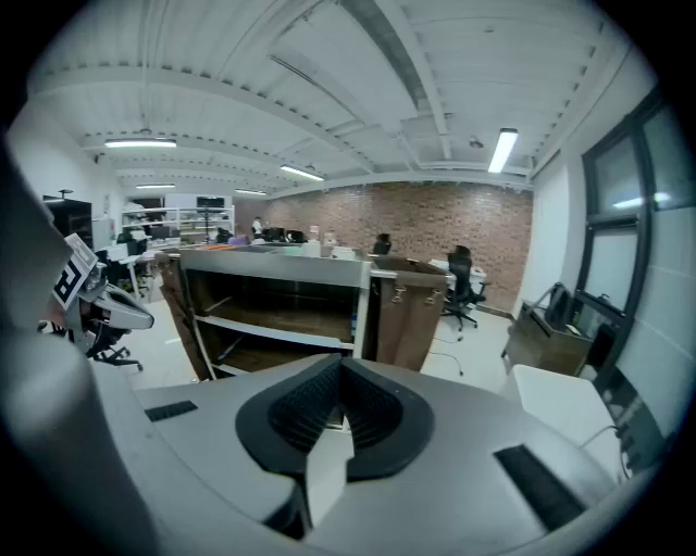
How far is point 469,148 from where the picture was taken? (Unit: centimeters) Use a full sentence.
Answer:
Relative to the camera, point 469,148 sits at a depth of 192.5 cm.
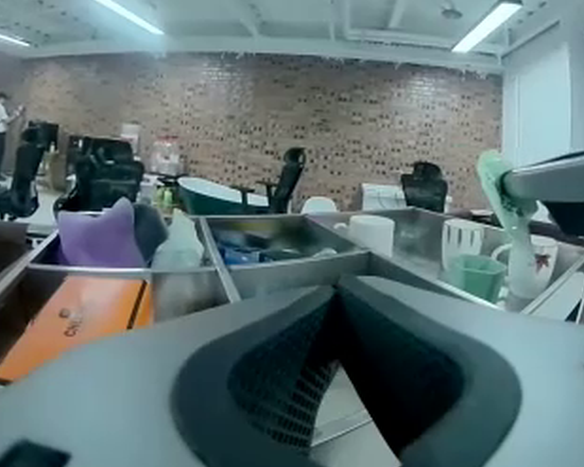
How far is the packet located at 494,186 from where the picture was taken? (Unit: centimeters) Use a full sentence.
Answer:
Relative to the camera, the packet located at 494,186 sits at a depth of 20.8 cm.
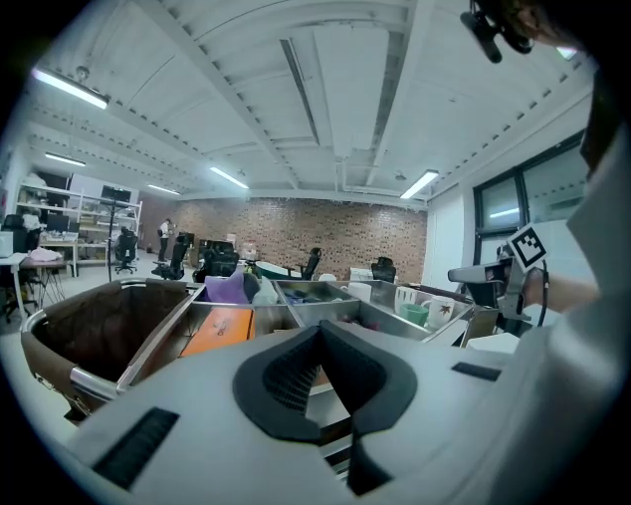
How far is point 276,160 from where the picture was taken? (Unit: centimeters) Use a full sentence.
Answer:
Relative to the camera, point 276,160 sits at a depth of 246.6 cm.
